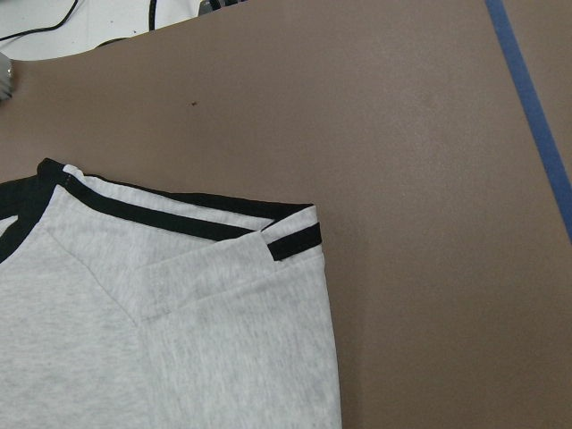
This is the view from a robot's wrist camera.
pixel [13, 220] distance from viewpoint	12.2 in
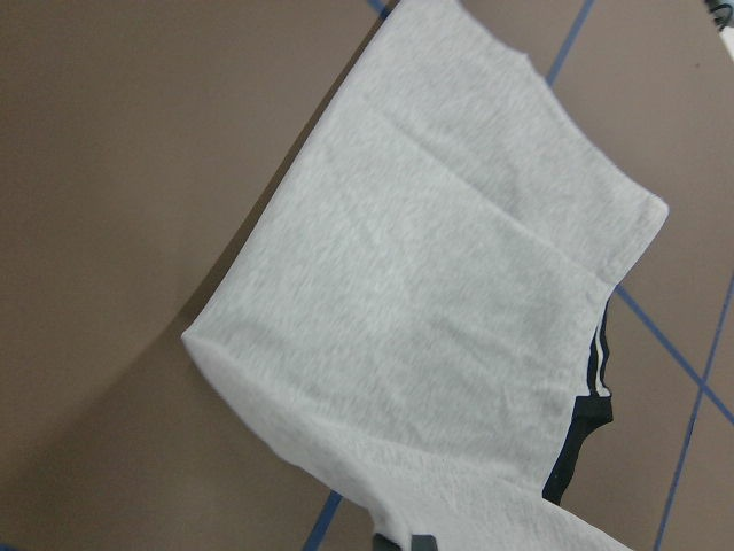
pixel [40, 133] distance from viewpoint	11.3 in
